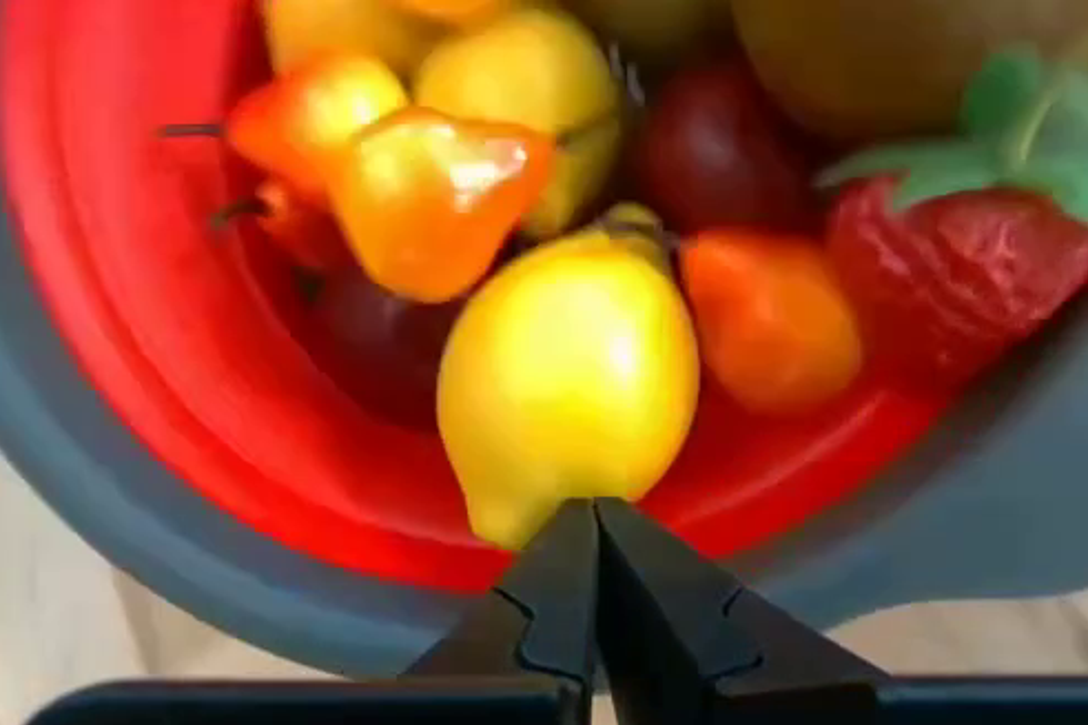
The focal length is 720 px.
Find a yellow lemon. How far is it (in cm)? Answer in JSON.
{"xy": [566, 389], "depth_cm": 11.2}
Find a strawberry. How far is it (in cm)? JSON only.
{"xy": [965, 244], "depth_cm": 9.6}
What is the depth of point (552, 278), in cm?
11.8
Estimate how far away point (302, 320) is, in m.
0.157
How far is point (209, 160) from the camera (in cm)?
15.6
